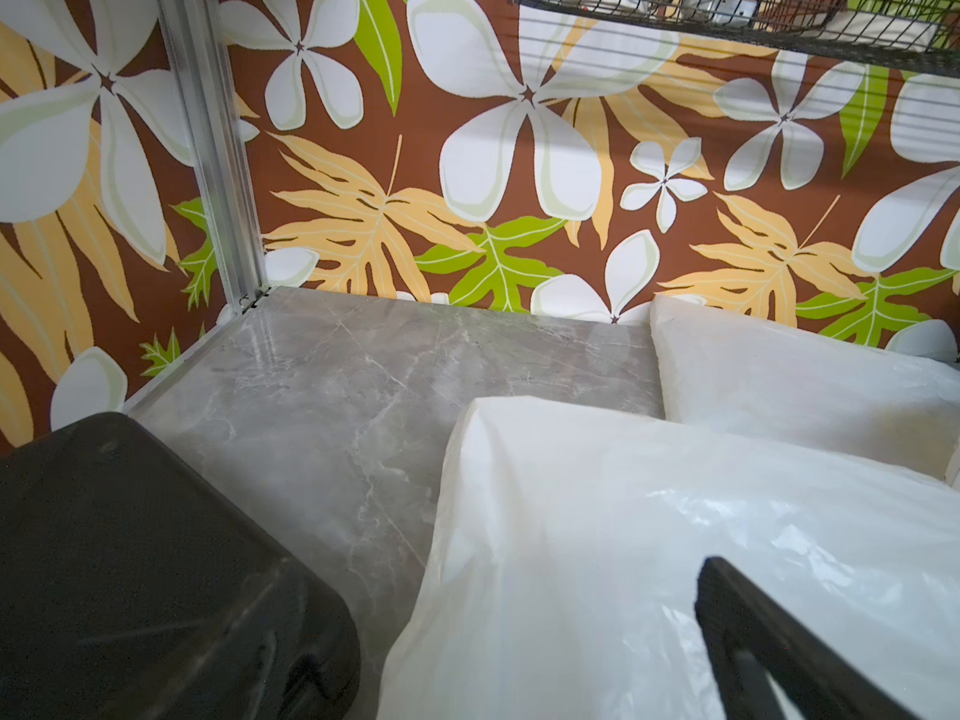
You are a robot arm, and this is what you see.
<question>Robot, how far forward along the gripper's pointing direction is the black case at x=111, y=561 from your fingertips?
(A) 4.1 centimeters
(B) 2.1 centimeters</question>
<answer>(A)</answer>
<question>You're trying to reach the black case at x=111, y=561. Move left or right?
(A) left
(B) right</question>
<answer>(A)</answer>
